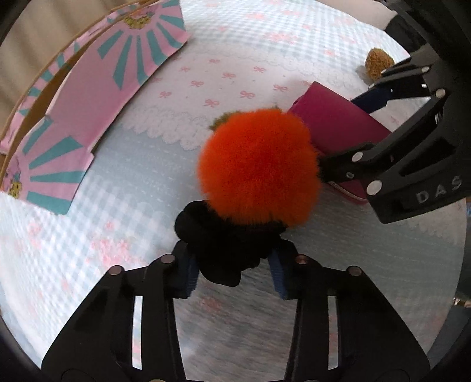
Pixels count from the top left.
The fluffy orange pom-pom located at (259,170) width?
=> 6.5 centimetres wide.
